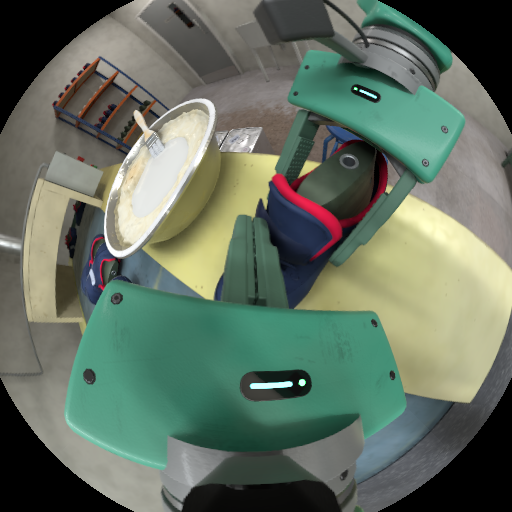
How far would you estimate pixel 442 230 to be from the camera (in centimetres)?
13.2

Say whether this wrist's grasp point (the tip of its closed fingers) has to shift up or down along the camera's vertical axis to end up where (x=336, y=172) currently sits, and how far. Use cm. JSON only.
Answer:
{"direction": "up", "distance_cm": 2.8}

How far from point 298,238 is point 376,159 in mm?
112

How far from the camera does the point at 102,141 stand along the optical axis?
4.524 feet

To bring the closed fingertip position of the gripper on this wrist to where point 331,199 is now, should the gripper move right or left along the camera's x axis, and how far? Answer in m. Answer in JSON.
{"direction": "right", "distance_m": 0.057}

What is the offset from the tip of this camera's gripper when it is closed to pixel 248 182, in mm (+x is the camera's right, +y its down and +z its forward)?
(-6, -85, 115)

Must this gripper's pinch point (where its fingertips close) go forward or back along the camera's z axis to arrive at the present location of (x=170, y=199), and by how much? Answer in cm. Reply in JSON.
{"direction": "forward", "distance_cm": 3.3}

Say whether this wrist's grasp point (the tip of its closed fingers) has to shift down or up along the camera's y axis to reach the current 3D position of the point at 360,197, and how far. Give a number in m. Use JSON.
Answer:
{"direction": "up", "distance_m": 0.019}

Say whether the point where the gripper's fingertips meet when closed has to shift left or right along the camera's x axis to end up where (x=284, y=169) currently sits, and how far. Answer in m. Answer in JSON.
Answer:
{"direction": "right", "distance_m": 0.030}

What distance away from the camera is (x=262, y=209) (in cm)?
13.0

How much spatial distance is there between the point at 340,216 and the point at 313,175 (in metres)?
0.04

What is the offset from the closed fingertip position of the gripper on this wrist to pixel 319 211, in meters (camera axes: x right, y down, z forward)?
(0.041, 0.009, -0.055)

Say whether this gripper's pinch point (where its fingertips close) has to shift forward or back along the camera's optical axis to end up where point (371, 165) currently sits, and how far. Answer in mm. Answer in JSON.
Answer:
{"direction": "back", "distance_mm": 42}

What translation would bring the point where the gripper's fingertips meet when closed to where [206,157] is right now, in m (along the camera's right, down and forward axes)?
(-0.063, -0.104, 0.062)

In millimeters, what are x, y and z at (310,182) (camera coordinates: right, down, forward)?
(39, -53, 110)

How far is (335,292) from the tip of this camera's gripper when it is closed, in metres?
0.14

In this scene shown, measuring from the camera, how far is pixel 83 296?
65.1 cm

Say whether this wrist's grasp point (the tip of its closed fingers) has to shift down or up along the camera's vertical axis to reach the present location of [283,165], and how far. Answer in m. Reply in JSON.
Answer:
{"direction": "up", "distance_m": 0.043}

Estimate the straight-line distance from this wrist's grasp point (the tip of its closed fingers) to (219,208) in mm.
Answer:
147

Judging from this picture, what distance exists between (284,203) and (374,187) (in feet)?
0.52
